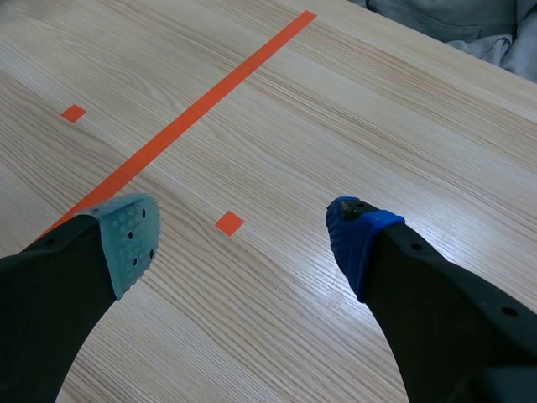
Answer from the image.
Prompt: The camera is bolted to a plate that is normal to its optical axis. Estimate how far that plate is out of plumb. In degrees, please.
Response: 61

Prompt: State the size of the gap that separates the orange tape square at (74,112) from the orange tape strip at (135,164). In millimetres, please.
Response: 80

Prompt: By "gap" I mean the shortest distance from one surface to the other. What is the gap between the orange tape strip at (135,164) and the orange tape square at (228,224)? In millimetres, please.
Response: 98

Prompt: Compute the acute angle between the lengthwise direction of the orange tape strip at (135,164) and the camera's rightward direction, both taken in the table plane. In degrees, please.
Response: 53

